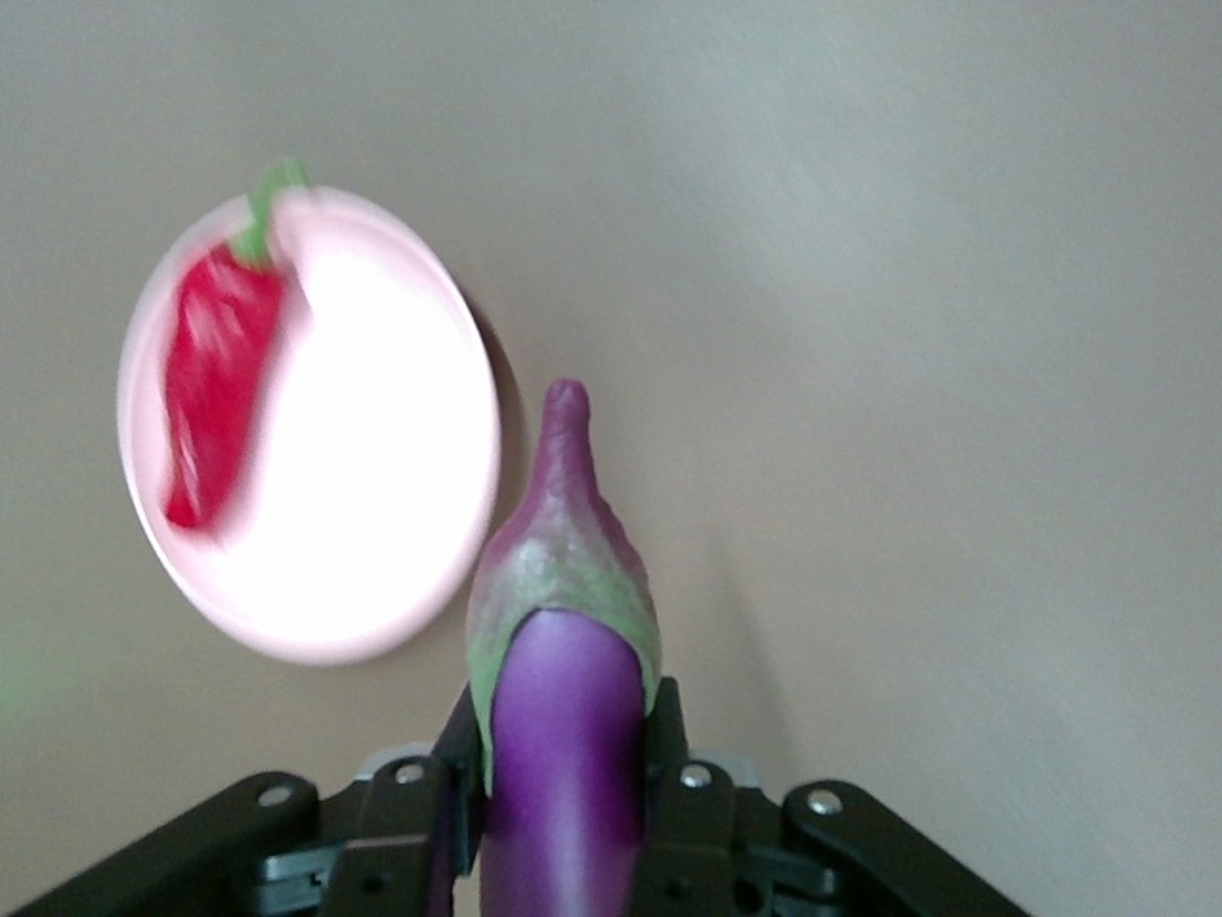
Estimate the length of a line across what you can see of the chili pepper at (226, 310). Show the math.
Real span ≈ 15.4 cm
Opposite edges: (176, 524), (254, 195)
Span in pixels = √((254 - 176)² + (524 - 195)²) = 338 px
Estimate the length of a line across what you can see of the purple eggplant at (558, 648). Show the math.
Real span ≈ 3.5 cm
Opposite edges: (468, 648), (659, 648)
Span in pixels = 659 - 468 = 191 px
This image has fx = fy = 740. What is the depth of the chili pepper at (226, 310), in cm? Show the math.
Depth = focal length · real span / span in pixels = 740 · 15.4 / 338 = 33.7 cm
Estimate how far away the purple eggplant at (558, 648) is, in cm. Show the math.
Depth = focal length · real span / span in pixels = 740 · 3.5 / 191 = 13.6 cm
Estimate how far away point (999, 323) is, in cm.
26.2
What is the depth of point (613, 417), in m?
0.306
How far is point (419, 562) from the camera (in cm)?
31.8
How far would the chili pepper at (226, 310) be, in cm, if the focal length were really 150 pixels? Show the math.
Depth = focal length · real span / span in pixels = 150 · 15.4 / 338 = 6.8 cm
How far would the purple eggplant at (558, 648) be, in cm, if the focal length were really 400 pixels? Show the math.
Depth = focal length · real span / span in pixels = 400 · 3.5 / 191 = 7.3 cm
